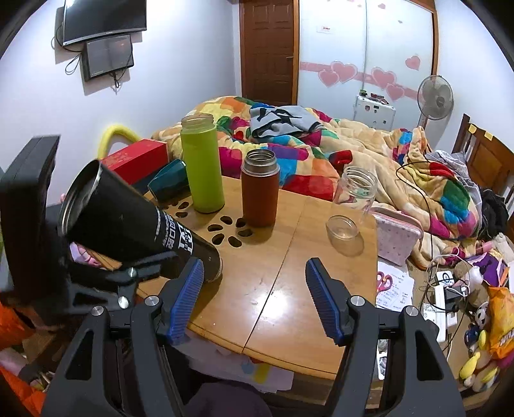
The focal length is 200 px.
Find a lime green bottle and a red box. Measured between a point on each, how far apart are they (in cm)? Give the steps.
Lime green bottle: pixel (200, 157), depth ≈ 30.7 cm
Red box: pixel (141, 158), depth ≈ 60.9 cm
Gap across the image ≈ 32.5 cm
Depth gap = 60.9 - 30.7 = 30.2 cm
Straight-line distance = √(gap across the image² + depth gap²) = √(32.5² + 30.2²) = 44.4 cm
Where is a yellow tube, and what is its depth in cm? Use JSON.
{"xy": [116, 129], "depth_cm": 111.4}
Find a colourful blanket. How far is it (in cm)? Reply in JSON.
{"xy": [313, 161], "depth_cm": 61.8}
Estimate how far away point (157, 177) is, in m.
0.386
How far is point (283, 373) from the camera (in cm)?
29.6
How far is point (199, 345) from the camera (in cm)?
33.8
